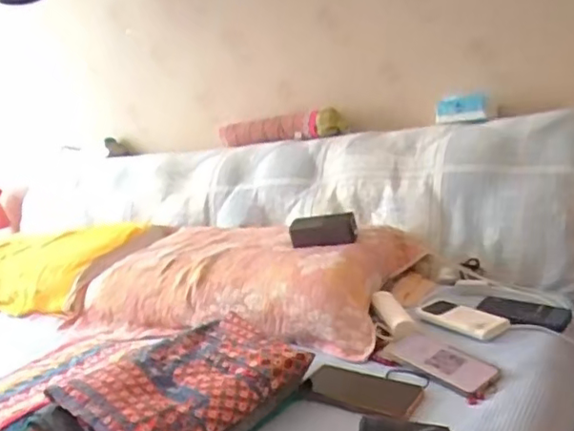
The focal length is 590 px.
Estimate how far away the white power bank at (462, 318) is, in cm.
99.0
